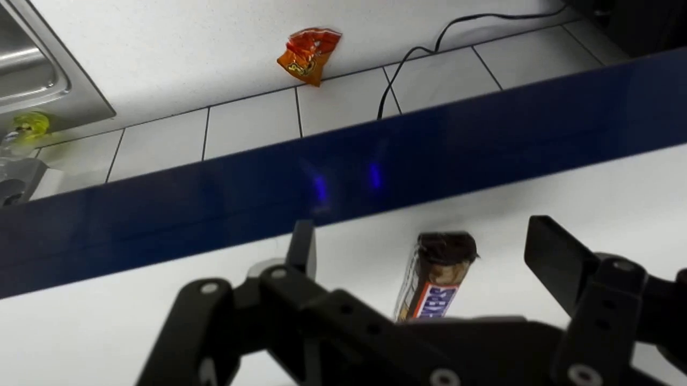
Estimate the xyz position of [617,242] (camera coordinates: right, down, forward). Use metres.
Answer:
(0.178, 0.036, 0.258)

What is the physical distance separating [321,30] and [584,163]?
2.227ft

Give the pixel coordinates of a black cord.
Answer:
[510, 17]

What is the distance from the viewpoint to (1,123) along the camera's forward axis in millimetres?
838

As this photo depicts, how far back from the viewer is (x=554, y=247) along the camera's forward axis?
0.137 meters

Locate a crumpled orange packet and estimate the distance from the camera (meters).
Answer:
(311, 56), 0.800 meters

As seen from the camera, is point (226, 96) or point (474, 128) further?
point (226, 96)

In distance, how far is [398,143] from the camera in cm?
23.6

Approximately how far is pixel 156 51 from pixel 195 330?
0.828 m

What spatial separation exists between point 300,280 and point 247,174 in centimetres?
14.3

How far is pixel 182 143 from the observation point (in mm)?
824

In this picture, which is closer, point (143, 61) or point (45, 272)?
point (45, 272)

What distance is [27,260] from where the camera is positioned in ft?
0.729

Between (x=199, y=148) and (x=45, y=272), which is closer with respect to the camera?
(x=45, y=272)

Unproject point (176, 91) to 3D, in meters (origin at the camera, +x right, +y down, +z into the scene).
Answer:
(-0.371, -0.211, 0.851)

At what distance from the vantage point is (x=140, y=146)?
84.0cm

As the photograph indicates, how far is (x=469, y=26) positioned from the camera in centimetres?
83.9

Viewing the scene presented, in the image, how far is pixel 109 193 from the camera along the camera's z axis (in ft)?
0.813

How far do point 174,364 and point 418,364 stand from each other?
0.161 feet
